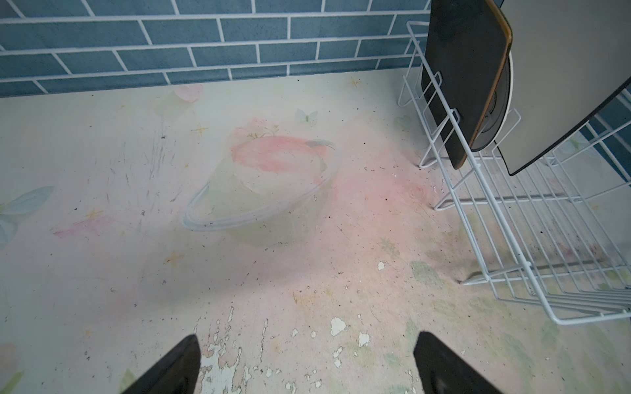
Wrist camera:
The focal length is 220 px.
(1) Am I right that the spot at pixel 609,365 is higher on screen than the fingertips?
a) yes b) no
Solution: b
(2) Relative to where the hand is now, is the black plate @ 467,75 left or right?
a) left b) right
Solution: b
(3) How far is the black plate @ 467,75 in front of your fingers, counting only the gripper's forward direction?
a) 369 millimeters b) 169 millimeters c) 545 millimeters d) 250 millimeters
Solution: d
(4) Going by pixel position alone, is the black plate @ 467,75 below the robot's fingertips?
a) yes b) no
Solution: b
